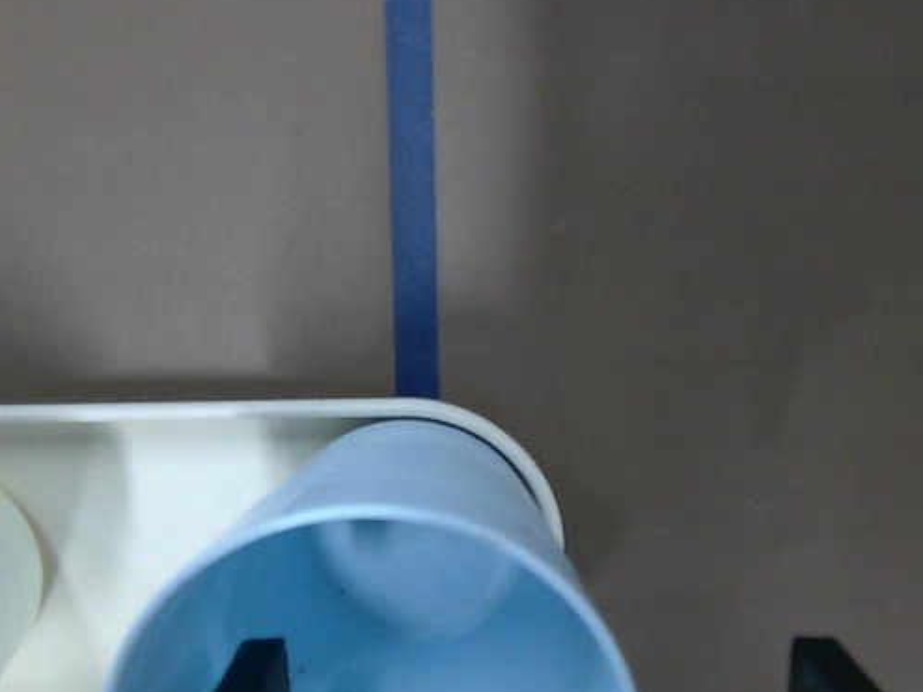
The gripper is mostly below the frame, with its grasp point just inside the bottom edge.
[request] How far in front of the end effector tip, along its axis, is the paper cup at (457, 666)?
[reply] Around 32 mm
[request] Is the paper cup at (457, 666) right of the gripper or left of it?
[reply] Left
